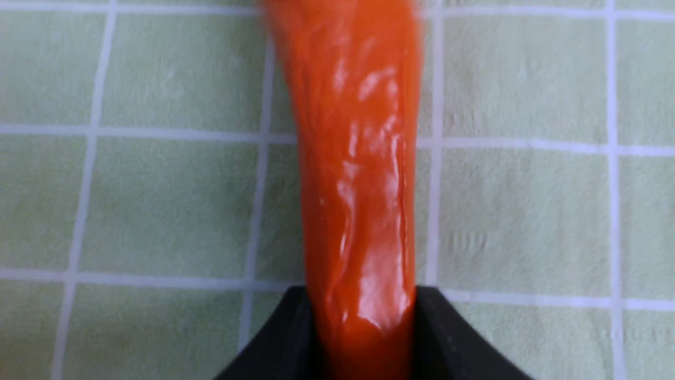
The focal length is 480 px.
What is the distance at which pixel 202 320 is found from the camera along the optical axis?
125 mm

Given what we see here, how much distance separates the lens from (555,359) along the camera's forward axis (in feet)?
0.397

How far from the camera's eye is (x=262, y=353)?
0.085 m

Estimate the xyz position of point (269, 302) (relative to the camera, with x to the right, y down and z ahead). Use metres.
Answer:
(-0.021, 0.027, 0.126)

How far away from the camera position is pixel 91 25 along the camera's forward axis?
0.140 meters

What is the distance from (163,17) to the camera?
0.140 m

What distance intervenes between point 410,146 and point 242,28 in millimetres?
66

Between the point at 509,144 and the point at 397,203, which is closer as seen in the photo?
the point at 397,203

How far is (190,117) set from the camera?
134 millimetres

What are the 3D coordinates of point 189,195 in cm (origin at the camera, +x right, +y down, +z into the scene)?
(-4.3, -0.1, 13.1)

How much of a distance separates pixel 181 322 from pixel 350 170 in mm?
63

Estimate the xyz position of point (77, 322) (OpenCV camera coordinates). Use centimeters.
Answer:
(-7.1, 3.2, 12.6)

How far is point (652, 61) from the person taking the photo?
5.25 inches

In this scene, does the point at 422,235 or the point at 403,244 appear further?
the point at 422,235

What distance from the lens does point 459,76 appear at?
0.133m

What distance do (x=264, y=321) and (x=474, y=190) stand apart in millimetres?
65

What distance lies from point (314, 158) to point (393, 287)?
32 mm

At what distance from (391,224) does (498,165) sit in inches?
1.75

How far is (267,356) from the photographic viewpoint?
0.084 m

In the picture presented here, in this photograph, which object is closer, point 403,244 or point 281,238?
point 403,244
